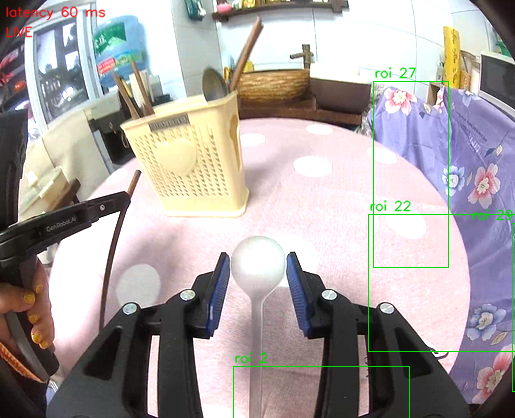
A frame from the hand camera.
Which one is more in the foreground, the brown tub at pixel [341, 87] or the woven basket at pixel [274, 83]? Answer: brown tub
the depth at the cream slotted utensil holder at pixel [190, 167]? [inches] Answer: 9
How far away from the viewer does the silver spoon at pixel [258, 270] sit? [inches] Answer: 5
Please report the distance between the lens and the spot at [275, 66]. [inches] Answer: 37
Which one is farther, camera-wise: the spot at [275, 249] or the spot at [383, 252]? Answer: spot at [383, 252]
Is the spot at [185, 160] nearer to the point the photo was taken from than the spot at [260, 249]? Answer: No
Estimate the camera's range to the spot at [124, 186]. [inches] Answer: 15
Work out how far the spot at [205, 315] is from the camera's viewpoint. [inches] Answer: 3
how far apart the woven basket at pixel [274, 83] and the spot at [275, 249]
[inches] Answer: 29
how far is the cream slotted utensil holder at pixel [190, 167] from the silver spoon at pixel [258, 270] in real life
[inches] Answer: 6
